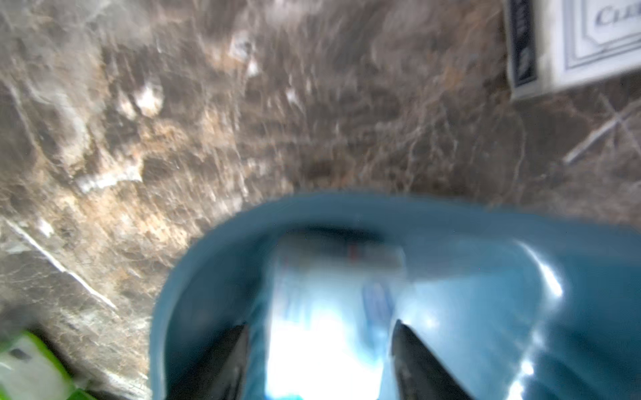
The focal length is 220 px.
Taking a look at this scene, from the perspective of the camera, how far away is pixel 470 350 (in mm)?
112

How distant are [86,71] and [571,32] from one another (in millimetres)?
206

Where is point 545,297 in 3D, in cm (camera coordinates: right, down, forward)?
(10.1, 3.8, 10.0)

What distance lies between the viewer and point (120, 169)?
0.126 meters

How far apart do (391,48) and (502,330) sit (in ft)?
0.432

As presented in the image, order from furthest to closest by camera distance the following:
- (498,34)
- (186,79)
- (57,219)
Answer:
(57,219) > (186,79) > (498,34)

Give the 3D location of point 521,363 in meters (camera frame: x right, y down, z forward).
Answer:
(0.099, 0.072, 0.109)

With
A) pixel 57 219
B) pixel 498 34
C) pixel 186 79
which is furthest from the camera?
pixel 57 219

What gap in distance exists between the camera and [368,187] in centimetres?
11.0

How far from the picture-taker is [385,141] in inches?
4.08

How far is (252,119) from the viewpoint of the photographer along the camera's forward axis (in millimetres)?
110

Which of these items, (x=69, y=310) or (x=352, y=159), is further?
(x=69, y=310)

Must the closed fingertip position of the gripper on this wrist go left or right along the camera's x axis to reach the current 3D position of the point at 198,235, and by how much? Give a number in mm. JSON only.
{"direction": "left", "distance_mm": 68}

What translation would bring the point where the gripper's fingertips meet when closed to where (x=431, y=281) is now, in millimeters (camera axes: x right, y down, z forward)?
(53, -17, 11)

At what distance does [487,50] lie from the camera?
9.1 cm

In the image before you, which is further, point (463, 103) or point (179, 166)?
point (179, 166)

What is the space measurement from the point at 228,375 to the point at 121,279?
0.386 feet

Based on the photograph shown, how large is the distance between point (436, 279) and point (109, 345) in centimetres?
21.5

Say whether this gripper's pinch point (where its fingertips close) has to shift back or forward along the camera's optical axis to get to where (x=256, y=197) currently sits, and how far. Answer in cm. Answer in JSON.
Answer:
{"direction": "forward", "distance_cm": 2.3}

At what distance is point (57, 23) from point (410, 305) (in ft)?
0.717

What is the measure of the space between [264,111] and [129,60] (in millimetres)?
73

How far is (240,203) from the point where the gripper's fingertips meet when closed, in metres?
0.071

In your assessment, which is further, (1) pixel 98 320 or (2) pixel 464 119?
(1) pixel 98 320

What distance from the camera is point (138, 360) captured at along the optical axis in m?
0.155

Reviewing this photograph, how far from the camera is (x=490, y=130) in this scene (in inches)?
3.82

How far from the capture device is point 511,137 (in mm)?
96

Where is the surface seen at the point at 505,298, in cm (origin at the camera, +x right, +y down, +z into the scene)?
(8.7, 4.0, 10.4)
